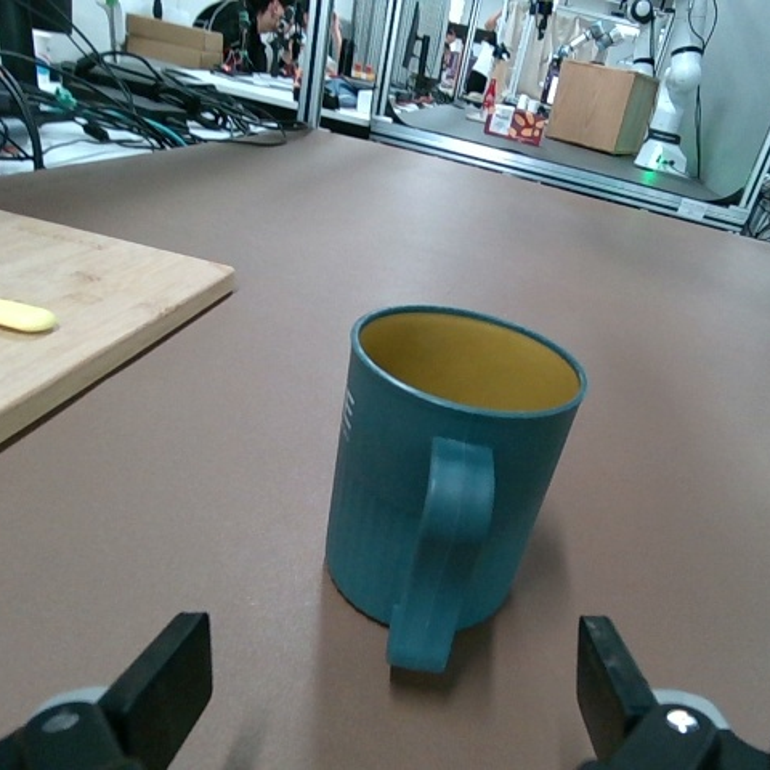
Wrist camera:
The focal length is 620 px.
Q1. open gripper how much for the handle @ (461, 472)?
A1. 16 millimeters

Q2. what length is the handle @ (461, 472)
A2. 68 millimeters

Q3. Determine the distance from the handle @ (461, 472) to the cutting board @ (116, 295).
A3. 301 millimeters

Q4. How far does the cutting board lie from the point of view of this shot?
A4. 376 millimeters

